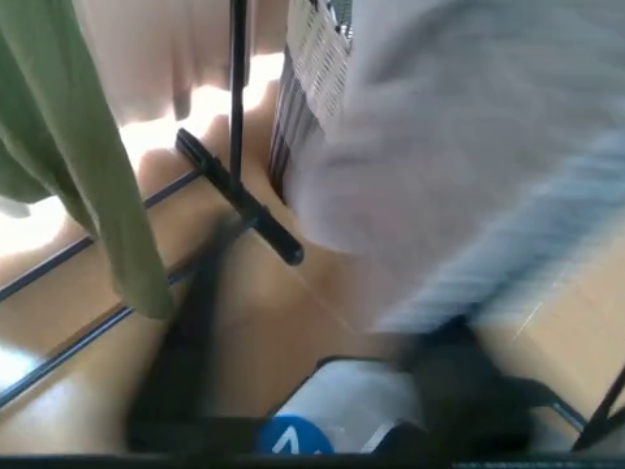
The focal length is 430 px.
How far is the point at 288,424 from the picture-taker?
444 mm

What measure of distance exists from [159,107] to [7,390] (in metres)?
0.573

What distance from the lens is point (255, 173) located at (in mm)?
905

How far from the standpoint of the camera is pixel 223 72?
891mm

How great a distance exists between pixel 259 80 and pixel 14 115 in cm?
85.2

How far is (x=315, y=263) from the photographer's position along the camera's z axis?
829mm

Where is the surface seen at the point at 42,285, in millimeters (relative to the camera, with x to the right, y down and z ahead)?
(-483, 92, 711)

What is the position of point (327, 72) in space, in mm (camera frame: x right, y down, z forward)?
(17, -195, 514)

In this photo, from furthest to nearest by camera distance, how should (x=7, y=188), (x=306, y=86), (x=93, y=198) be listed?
(x=306, y=86) → (x=7, y=188) → (x=93, y=198)

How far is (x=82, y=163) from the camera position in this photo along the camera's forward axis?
242 millimetres

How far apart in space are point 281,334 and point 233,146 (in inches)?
13.40

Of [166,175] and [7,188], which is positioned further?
[166,175]

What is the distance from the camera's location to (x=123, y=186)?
0.277 meters

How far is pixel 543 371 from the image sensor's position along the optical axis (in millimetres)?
841

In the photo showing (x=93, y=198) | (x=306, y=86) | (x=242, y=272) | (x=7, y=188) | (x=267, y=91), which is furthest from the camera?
(x=267, y=91)

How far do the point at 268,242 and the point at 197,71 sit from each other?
1.224ft

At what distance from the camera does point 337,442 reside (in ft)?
1.486

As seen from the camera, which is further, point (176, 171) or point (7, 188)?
point (176, 171)

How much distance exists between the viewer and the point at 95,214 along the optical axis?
291 millimetres

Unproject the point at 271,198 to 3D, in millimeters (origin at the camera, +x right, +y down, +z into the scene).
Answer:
(-88, -75, 887)

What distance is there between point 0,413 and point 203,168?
0.556 metres

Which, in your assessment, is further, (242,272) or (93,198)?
(242,272)

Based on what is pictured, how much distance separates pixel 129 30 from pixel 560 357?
0.976 m
